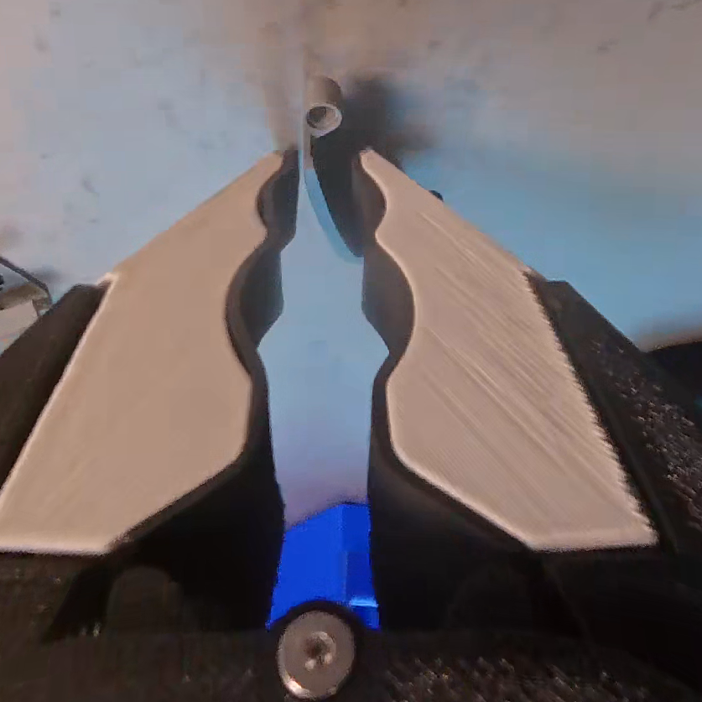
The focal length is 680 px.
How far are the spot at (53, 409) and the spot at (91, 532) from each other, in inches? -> 0.7 in
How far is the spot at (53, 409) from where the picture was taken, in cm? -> 7.9 cm
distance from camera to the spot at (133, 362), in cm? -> 8.5 cm
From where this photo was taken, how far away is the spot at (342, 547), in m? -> 0.373 m
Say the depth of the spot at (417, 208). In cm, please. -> 11.0 cm
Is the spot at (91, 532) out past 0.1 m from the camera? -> no
